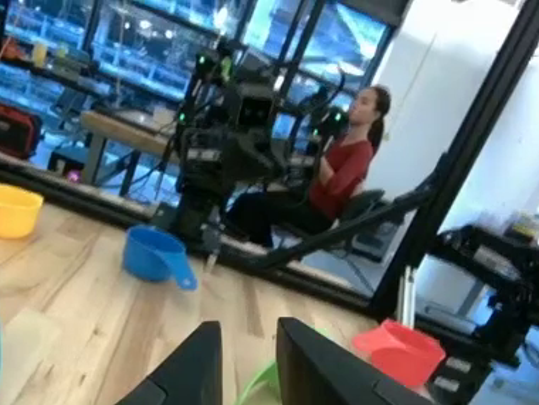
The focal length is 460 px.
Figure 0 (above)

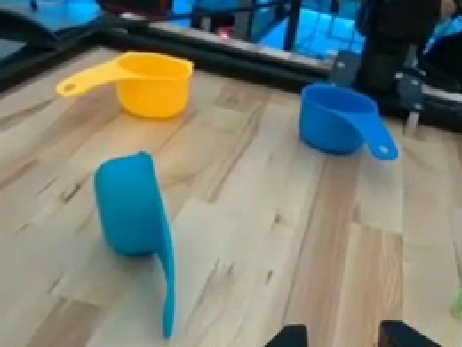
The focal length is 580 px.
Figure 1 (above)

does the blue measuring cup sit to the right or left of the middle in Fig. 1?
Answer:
right
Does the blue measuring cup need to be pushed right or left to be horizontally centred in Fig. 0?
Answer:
right
